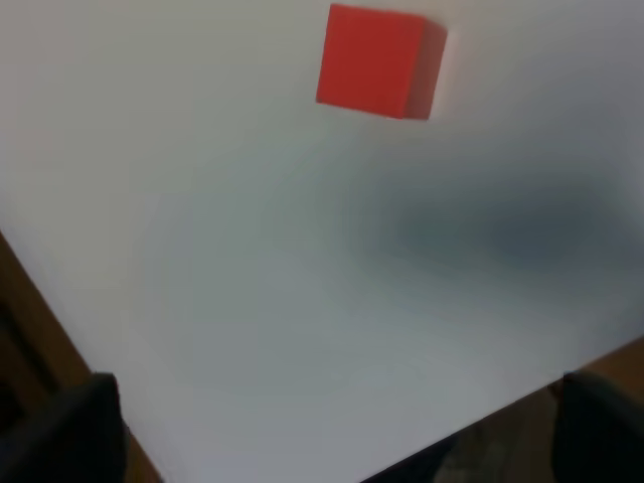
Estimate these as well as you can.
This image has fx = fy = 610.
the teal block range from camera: Teal block not visible.
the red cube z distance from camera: 23 cm.
